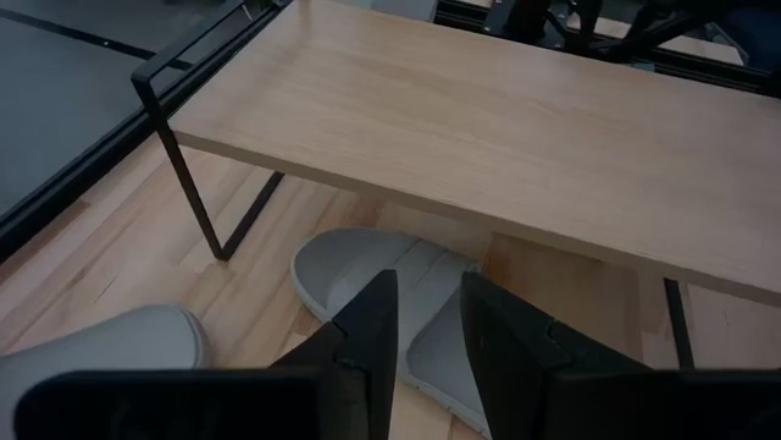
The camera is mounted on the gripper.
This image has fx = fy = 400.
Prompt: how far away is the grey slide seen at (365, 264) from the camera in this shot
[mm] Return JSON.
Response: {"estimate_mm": 301}

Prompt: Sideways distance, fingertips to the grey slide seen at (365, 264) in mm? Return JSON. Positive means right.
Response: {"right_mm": -32}

